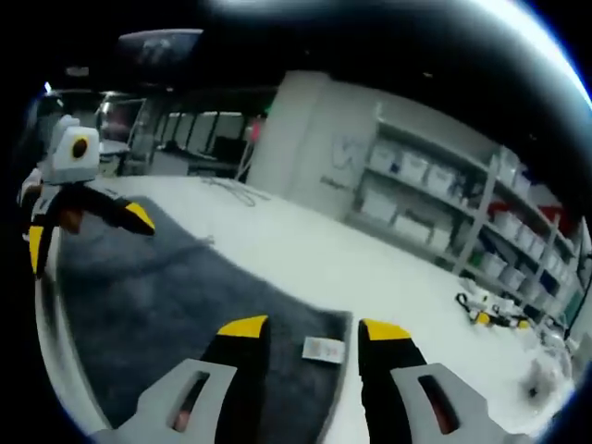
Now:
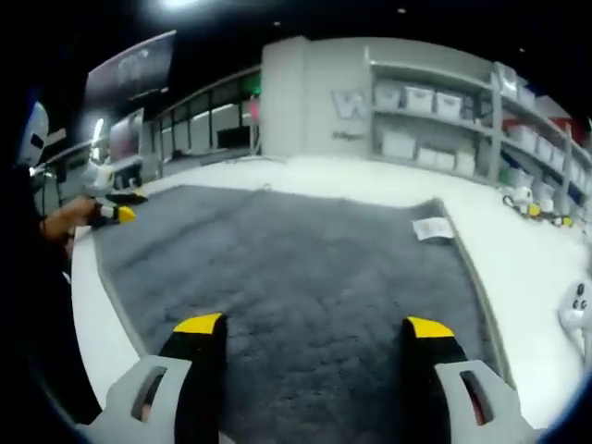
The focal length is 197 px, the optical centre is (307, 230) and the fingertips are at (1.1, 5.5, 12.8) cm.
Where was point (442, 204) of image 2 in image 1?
[350, 321]
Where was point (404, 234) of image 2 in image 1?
[293, 343]
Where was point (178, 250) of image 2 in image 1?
[111, 290]
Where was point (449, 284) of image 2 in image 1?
[296, 410]
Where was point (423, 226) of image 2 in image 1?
[313, 345]
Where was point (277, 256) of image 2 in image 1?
[172, 334]
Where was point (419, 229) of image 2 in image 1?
[307, 347]
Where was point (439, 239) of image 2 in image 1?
[323, 362]
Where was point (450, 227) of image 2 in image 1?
[344, 350]
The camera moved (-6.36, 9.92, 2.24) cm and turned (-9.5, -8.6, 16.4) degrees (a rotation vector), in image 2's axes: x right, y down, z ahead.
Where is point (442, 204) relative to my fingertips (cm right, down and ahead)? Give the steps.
Same point in image 1: (350, 321)
Lens distortion: too large to triangulate
Depth ~ 22.6 cm
Right of the camera ~ 18.7 cm
Down from the camera ~ -3.6 cm
Offset = (right, down, depth) - fingertips = (18.7, -3.6, 22.6) - (1.1, 5.5, 12.8) = (17.6, -9.1, 9.8) cm
Would closing now pinch that exact spot? no
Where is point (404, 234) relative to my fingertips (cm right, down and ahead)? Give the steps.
Same point in image 1: (293, 343)
Lens distortion: too large to triangulate
Depth ~ 21.7 cm
Right of the camera ~ 11.6 cm
Down from the camera ~ 0.5 cm
Offset = (right, down, depth) - fingertips = (11.6, 0.5, 21.7) - (1.1, 5.5, 12.8) = (10.5, -5.0, 8.9) cm
Would closing now pinch that exact spot? no
